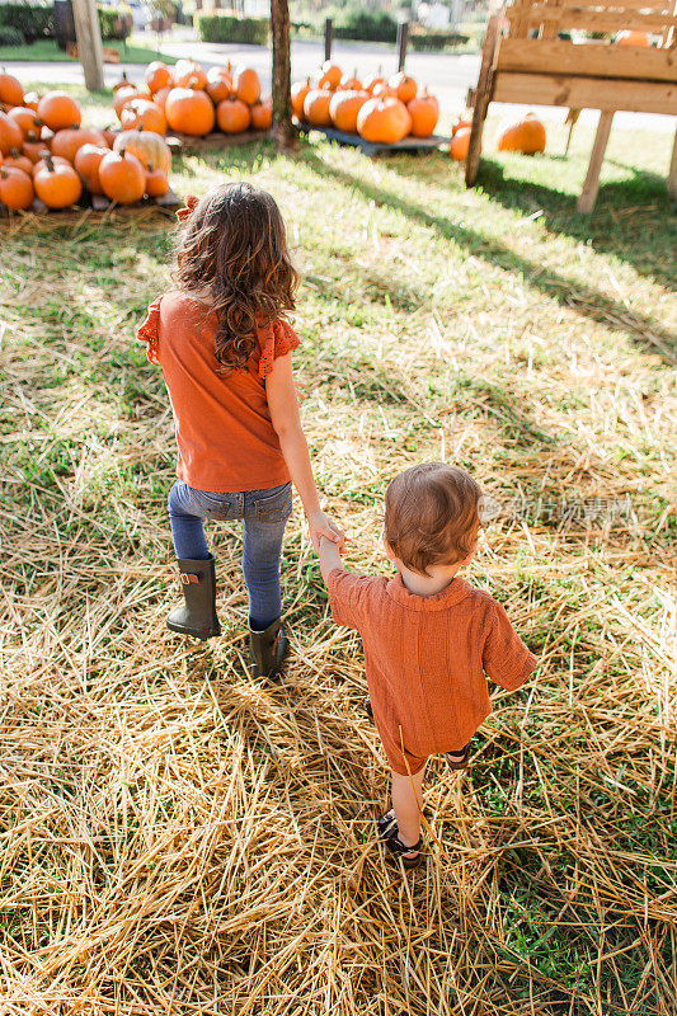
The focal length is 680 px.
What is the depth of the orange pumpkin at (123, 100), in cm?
690.6
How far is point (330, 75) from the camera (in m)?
8.00
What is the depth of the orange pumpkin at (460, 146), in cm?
734.8
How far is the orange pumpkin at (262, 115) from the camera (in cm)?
767.2
